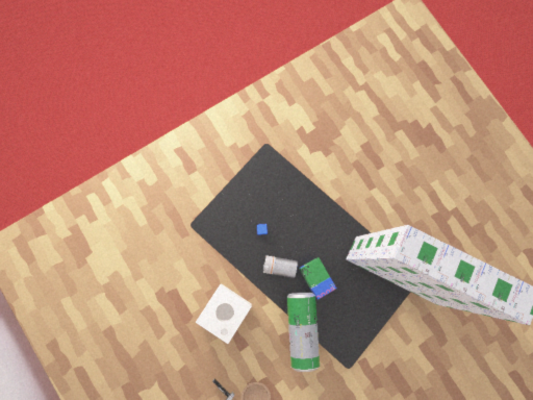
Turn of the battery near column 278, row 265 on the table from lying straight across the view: 10 degrees
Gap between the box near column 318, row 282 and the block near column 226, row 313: 115 mm
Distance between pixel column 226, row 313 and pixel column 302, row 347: 152 mm
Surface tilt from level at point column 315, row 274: 0 degrees
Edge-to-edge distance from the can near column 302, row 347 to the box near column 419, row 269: 96 mm
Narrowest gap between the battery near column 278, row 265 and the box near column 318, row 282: 6 mm
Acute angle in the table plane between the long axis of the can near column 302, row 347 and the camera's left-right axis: 87 degrees
